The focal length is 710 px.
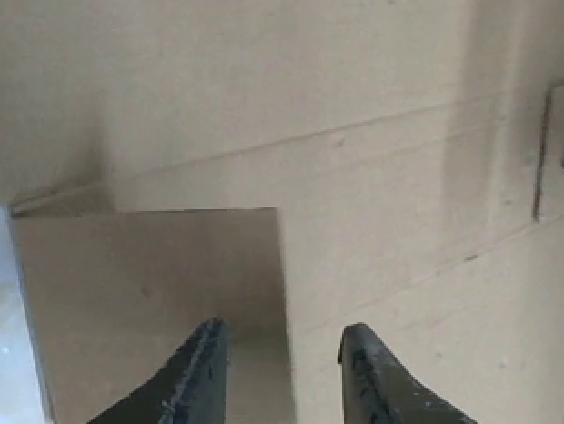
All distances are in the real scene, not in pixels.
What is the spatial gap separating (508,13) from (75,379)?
0.181 meters

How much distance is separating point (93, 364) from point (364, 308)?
0.100 metres

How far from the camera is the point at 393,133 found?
22.1 cm

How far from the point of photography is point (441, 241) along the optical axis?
25.1 cm

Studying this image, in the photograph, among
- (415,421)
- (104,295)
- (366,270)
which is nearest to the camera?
(415,421)

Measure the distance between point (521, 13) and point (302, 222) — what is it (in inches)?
4.41

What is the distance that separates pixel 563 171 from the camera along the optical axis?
0.293 metres

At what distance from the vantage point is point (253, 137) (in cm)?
18.8

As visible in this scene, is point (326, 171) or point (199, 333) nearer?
point (199, 333)

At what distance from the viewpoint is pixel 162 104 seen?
0.552ft

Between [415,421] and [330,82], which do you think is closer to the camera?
[415,421]

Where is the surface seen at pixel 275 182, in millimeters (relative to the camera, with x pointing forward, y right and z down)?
(196, -2, -8)

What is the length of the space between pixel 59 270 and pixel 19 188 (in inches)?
0.77

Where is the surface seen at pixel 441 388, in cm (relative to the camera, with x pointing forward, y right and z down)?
(27.5, 6.2, 6.9)

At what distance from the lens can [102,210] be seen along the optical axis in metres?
0.165

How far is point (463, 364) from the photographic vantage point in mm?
281

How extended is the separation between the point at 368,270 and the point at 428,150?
0.044m

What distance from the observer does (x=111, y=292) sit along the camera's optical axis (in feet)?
0.507

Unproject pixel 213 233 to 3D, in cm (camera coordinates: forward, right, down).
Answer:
(14.4, -1.4, 0.5)

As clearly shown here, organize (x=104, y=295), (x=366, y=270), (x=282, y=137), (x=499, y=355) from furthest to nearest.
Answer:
(x=499, y=355), (x=366, y=270), (x=282, y=137), (x=104, y=295)

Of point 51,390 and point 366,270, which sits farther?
point 366,270

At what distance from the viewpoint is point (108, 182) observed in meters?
0.164
